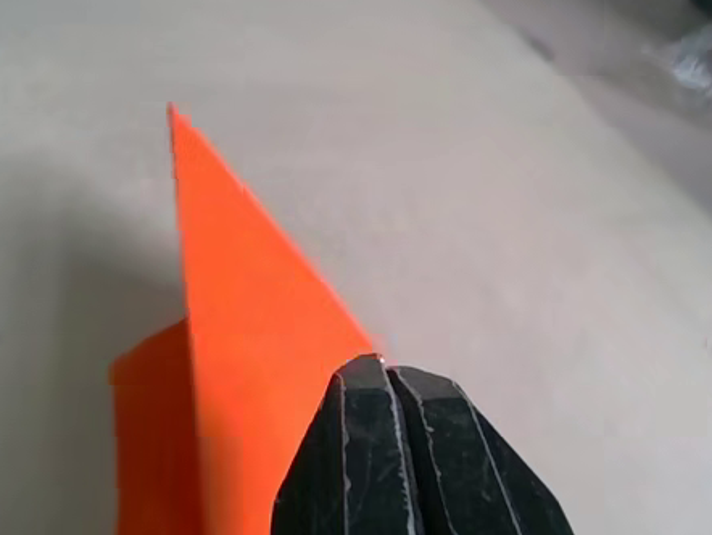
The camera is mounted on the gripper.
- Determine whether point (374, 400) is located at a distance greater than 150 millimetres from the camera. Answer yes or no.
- no
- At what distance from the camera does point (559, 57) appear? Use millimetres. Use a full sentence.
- The z-distance from the camera to point (559, 57) is 438 millimetres.
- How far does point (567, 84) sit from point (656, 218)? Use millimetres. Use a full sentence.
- The distance of point (656, 218) from point (567, 84) is about 131 millimetres.
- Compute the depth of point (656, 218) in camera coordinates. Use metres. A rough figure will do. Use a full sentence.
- Point (656, 218) has a depth from the camera of 0.31 metres.
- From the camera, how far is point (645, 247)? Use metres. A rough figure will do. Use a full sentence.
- The camera is separated from point (645, 247) by 0.29 metres.
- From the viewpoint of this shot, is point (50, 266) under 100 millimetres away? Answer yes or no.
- no
